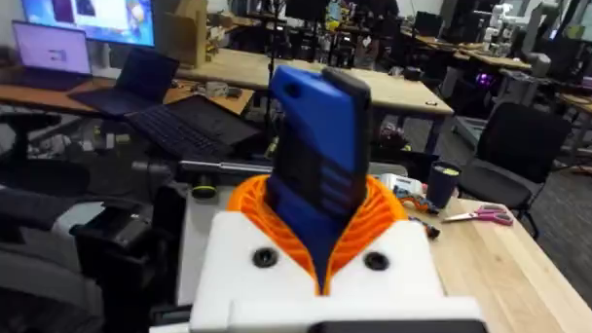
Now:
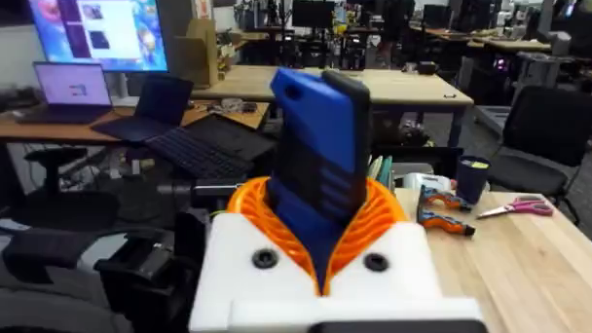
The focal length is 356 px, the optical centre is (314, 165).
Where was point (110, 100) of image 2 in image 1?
[90, 69]
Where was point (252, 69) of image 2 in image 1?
[240, 55]
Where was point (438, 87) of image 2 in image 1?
[422, 94]
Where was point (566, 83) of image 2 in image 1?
[541, 103]
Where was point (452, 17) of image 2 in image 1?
[442, 26]
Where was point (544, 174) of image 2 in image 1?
[510, 188]
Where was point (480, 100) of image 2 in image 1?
[460, 111]
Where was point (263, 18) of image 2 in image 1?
[256, 4]
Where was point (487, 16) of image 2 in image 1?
[475, 30]
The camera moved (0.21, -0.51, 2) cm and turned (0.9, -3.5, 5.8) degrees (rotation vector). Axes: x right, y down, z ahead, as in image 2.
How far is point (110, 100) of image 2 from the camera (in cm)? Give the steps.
Same point in image 1: (90, 69)
Lens distortion: small
With the camera's turn undone = (90, 69) rotated by (-0.9, 3.5, -5.8) degrees = (112, 99)
Parallax in x = 112 − 110 = 2 px, too small to triangulate
Depth by eye ≈ 179.7 cm
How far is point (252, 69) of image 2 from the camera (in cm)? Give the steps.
Same point in image 1: (240, 55)
Lens distortion: small
With the camera's turn undone = (240, 55) rotated by (-0.9, 3.5, -5.8) degrees = (252, 69)
Parallax in x = 252 − 252 = 0 px, too small to triangulate
Depth by eye ≈ 291.2 cm
